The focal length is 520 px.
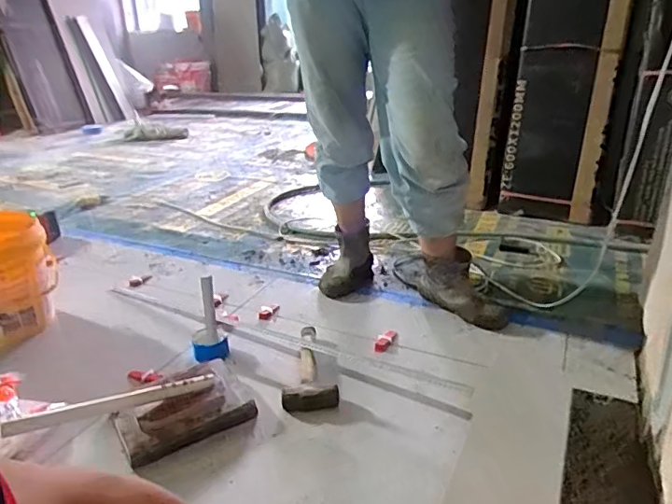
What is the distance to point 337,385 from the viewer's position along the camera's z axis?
0.99m

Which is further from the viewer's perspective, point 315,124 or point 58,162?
point 58,162

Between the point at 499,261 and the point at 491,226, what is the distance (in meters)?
0.35

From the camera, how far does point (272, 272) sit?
1495 mm

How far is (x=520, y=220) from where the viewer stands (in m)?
1.83

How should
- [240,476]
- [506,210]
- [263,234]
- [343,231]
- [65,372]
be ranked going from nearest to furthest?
[240,476] → [65,372] → [343,231] → [263,234] → [506,210]

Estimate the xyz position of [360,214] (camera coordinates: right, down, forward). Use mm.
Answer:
(68, -104, 1441)

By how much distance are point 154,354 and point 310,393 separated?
1.440 feet

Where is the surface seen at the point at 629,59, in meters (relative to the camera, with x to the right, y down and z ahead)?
(0.940, -0.617, 1.673)

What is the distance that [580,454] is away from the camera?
0.86 m

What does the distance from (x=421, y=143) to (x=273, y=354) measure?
54.7 cm

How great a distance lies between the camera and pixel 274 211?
1.93 m

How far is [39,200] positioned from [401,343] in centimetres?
155.8

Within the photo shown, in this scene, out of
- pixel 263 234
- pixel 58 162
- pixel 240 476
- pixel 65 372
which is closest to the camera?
pixel 240 476

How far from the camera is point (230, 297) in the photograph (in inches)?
52.35

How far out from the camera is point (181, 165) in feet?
7.95

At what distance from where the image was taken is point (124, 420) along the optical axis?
34.04 inches

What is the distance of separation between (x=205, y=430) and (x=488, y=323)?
2.179 ft

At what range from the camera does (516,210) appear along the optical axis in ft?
6.10

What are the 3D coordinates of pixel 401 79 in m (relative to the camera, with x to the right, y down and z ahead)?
(0.137, -0.358, 1.087)

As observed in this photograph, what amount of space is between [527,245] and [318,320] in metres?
0.76

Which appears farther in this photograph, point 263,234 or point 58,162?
point 58,162

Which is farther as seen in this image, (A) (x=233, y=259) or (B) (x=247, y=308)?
(A) (x=233, y=259)
